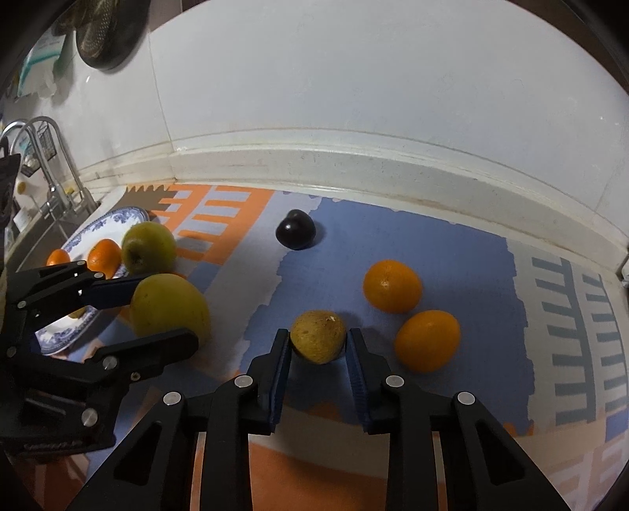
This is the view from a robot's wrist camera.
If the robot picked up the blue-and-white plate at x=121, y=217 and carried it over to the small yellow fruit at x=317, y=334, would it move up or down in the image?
Down

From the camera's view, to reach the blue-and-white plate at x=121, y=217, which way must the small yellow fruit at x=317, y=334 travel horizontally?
Left

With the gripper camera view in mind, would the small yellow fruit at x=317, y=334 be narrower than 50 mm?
Yes

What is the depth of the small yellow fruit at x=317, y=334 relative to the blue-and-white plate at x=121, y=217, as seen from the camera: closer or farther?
Closer

